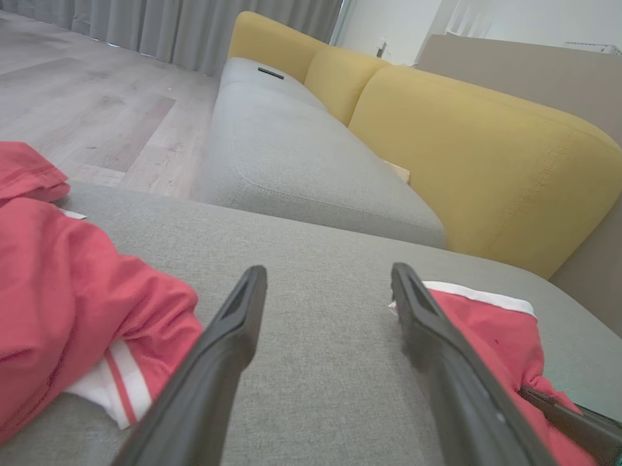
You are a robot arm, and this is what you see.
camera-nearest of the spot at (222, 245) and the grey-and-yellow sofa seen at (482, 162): The spot at (222, 245).
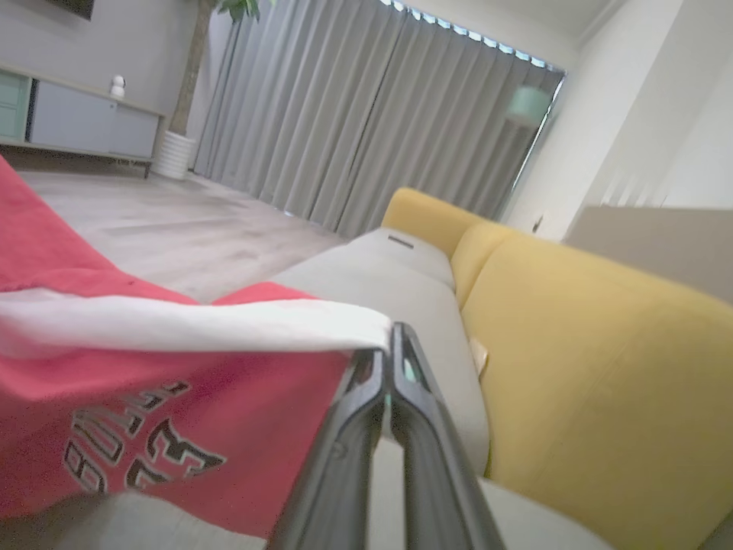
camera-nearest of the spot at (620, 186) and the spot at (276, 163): The spot at (620, 186).
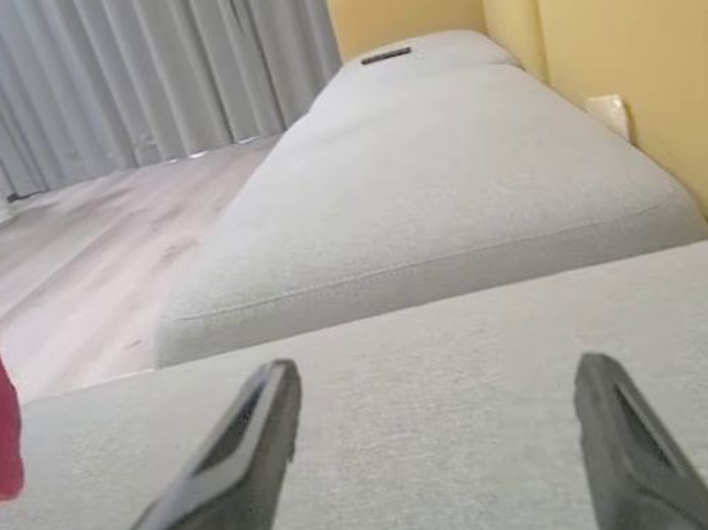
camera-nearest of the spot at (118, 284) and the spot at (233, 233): The spot at (233, 233).
